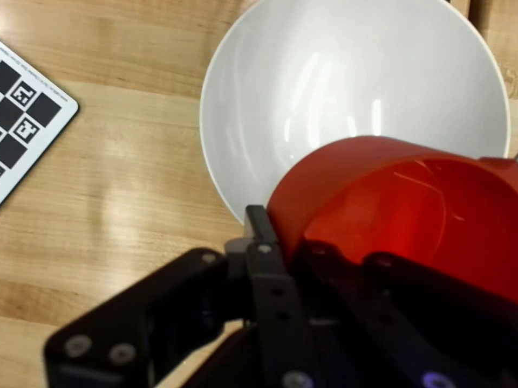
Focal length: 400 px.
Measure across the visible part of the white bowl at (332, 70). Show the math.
Actual size ≈ 17.2 cm
Opposite edges: (200, 123), (490, 52)
Apparent size = √((490 - 200)² + (123 - 52)²) = 299 px
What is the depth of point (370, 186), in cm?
18.3
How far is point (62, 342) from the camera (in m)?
0.086
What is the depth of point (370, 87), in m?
0.281
